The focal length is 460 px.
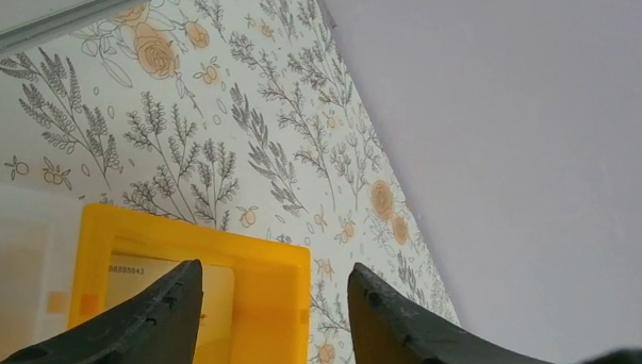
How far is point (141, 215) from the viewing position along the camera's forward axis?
164 mm

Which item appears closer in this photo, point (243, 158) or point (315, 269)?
point (243, 158)

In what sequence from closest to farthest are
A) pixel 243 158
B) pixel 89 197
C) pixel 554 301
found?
1. pixel 89 197
2. pixel 243 158
3. pixel 554 301

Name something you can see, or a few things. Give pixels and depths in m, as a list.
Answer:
- pale card (221, 295): 0.238 m

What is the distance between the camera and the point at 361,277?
4.95 inches

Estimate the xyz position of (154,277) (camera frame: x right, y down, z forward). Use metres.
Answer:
(-0.077, 0.044, 0.203)

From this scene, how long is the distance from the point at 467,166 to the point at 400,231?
8.9 cm

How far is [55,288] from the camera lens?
0.136 m

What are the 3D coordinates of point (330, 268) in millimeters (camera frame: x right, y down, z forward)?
(7, 71, 370)

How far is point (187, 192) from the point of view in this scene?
0.902 feet

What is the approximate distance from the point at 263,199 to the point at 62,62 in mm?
153

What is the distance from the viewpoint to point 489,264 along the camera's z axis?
488 mm

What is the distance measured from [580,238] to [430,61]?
8.19 inches

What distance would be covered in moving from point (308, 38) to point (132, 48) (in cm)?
17.2

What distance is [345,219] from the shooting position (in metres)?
0.397

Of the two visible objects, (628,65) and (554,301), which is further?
(554,301)

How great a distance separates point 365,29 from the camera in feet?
1.369

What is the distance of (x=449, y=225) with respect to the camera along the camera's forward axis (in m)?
0.486
